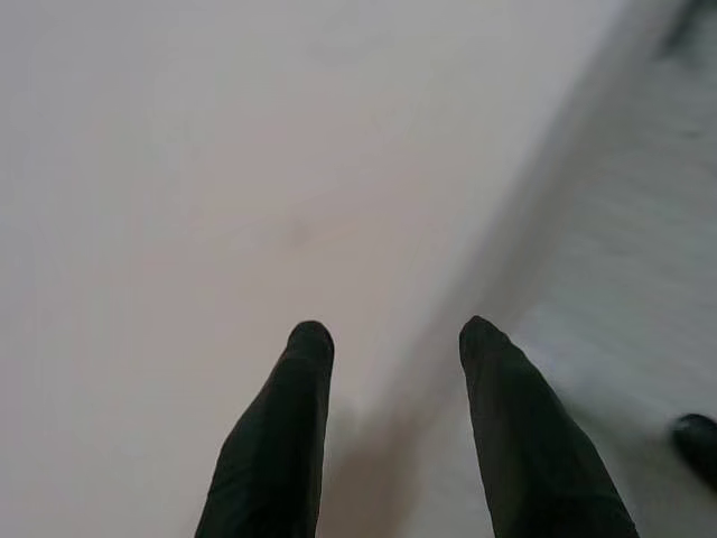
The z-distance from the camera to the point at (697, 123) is 37.9 inches.
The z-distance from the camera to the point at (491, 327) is 4.2 inches.
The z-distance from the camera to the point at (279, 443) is 2.6 inches.
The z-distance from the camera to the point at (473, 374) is 3.6 inches.
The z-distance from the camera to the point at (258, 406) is 2.8 inches.
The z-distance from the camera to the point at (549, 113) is 12.9 inches.
